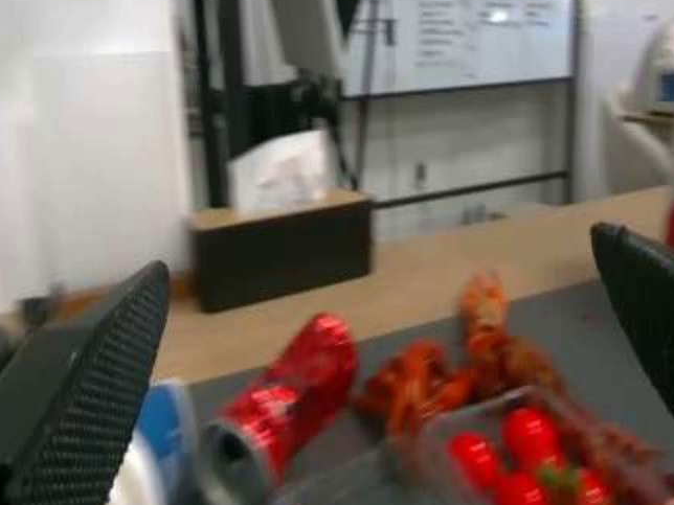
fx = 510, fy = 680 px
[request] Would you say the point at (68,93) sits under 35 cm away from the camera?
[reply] No
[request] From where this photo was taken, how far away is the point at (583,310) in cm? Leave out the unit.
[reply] 54.9
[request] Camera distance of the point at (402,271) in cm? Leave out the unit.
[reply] 68.7
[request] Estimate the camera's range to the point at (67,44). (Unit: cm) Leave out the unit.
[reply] 59.8
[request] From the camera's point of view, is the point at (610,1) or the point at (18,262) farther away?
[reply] point at (610,1)
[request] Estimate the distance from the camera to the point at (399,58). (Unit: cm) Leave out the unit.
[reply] 256.6
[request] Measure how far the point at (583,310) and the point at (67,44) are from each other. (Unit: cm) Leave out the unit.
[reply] 63.8
